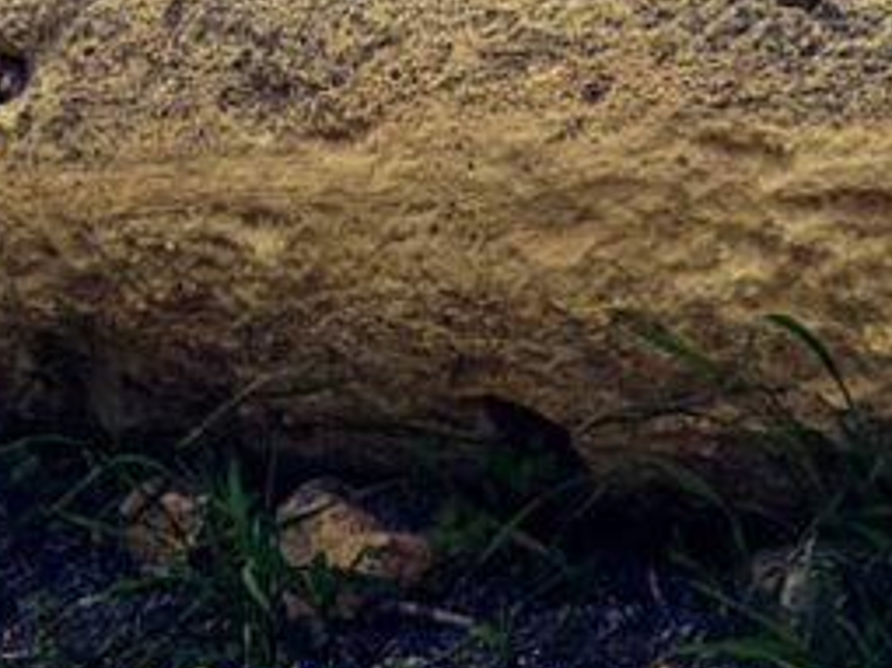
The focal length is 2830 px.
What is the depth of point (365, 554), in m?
4.984
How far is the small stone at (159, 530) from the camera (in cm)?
520.3
